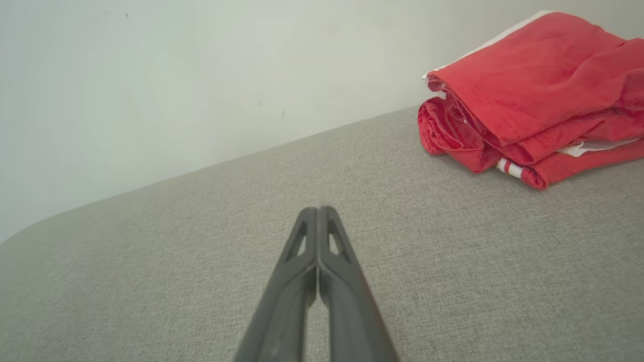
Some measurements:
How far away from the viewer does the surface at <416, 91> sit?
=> 58.5 cm
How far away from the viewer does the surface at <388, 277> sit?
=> 20.4 cm
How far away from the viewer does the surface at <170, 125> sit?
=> 63.7 cm
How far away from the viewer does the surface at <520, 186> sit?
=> 23.6 cm
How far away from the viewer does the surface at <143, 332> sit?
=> 22.7 cm
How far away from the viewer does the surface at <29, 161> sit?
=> 68.9 cm
